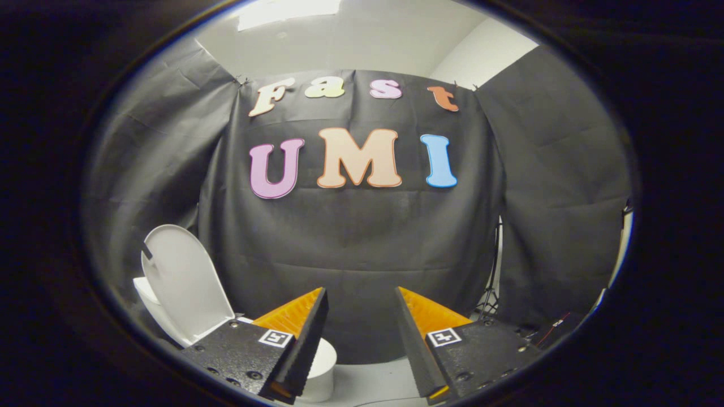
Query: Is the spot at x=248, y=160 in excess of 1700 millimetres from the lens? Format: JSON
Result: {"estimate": false}
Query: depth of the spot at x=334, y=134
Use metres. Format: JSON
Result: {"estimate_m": 0.77}
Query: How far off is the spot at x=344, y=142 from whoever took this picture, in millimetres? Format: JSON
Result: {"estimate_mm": 760}
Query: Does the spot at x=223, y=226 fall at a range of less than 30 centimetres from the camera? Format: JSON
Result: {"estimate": false}
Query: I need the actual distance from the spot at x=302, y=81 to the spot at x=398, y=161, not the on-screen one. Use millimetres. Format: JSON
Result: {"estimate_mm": 970}
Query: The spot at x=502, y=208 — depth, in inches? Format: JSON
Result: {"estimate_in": 28}
